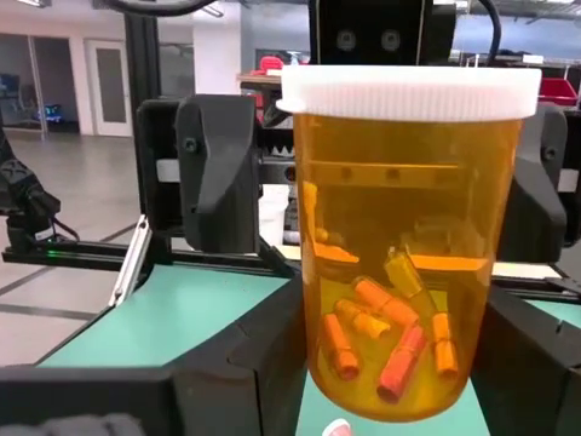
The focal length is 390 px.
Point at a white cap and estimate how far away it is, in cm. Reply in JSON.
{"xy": [450, 95], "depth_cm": 6.2}
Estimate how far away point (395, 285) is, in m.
0.076
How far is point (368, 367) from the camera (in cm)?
8.1
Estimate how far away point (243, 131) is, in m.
0.130
